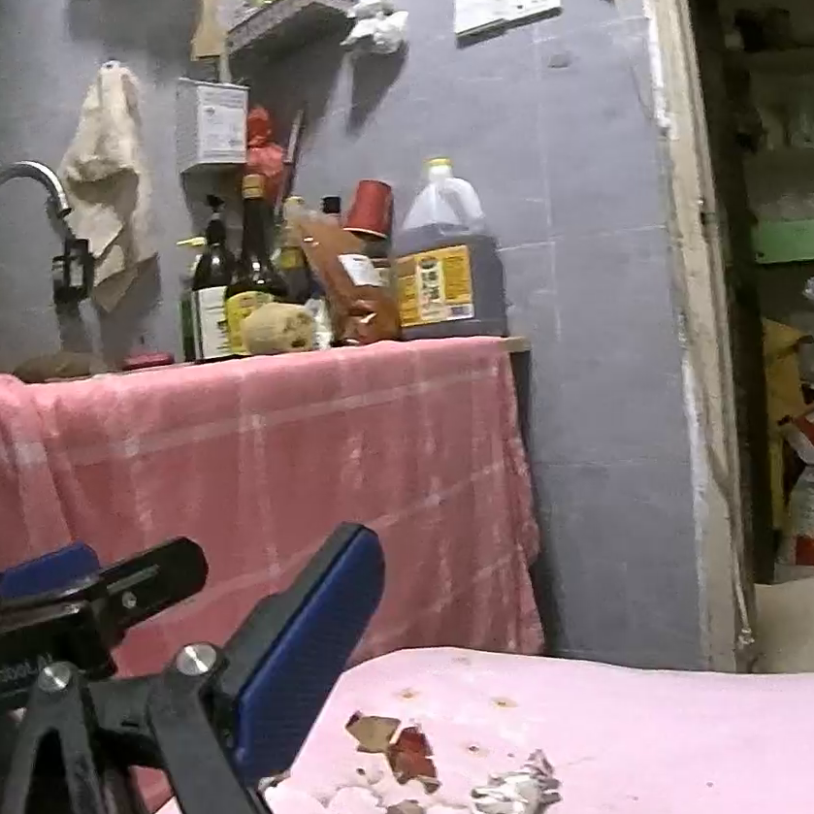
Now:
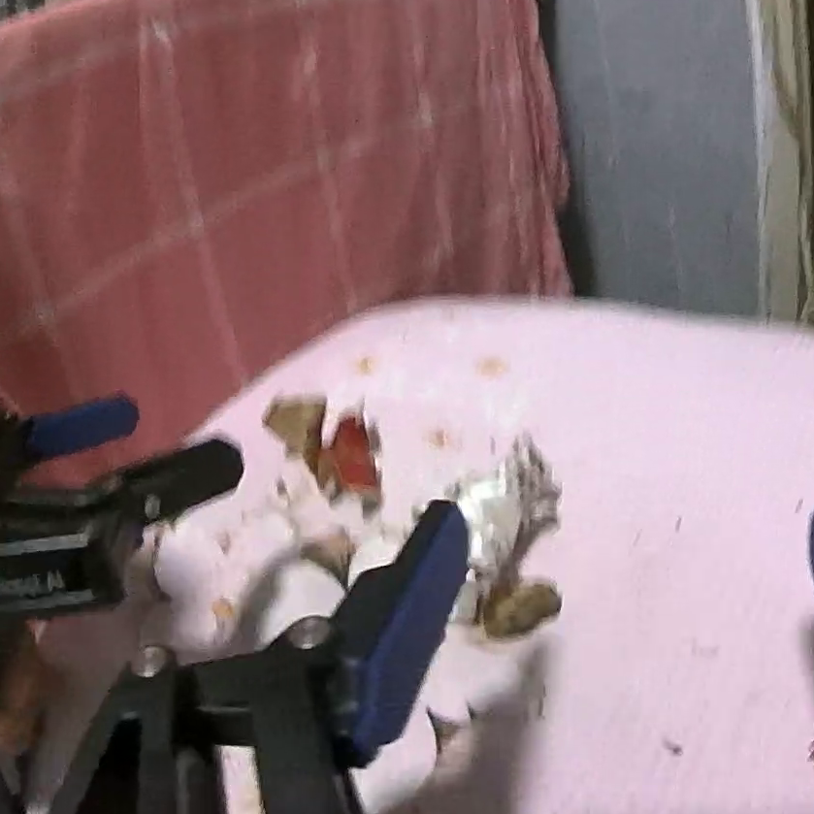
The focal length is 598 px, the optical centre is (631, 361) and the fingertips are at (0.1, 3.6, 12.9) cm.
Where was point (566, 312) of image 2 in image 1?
[549, 664]
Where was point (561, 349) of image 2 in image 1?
[550, 691]
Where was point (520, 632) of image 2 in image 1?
out of view
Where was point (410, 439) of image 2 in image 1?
[451, 746]
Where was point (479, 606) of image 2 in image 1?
out of view
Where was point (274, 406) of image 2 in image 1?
[353, 719]
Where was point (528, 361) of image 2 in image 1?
[527, 699]
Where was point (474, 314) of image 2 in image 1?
[483, 663]
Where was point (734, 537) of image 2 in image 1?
[669, 804]
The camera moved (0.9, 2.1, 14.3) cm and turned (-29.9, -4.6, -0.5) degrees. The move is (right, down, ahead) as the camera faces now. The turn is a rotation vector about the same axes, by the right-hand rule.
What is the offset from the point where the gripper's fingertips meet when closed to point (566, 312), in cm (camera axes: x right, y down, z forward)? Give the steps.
In image 1: (549, 664)
Lens distortion: too large to triangulate
Depth ≈ 30.9 cm
Right of the camera = (x - centre x) · depth / focal length = (566 - 631) · 30.9 / 598 = -3.4 cm
Down from the camera = (y - centre y) · depth / focal length = (312 - 361) · 30.9 / 598 = -2.5 cm
From the fingertips = (right, down, depth) - fingertips = (-3.4, -2.5, 30.9) - (0.1, 3.6, 12.9) = (-3.5, -6.1, 18.0) cm
If I closed now, would that point be between the fingertips? no
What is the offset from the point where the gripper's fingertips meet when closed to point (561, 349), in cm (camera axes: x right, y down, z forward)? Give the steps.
In image 1: (550, 691)
Lens distortion: too large to triangulate
Depth ≈ 27.9 cm
Right of the camera = (x - centre x) · depth / focal length = (561 - 631) · 27.9 / 598 = -3.3 cm
Down from the camera = (y - centre y) · depth / focal length = (349 - 361) · 27.9 / 598 = -0.6 cm
From the fingertips = (right, down, depth) - fingertips = (-3.3, -0.6, 27.9) - (0.1, 3.6, 12.9) = (-3.4, -4.2, 15.0) cm
If I closed now, would that point be between the fingertips? no
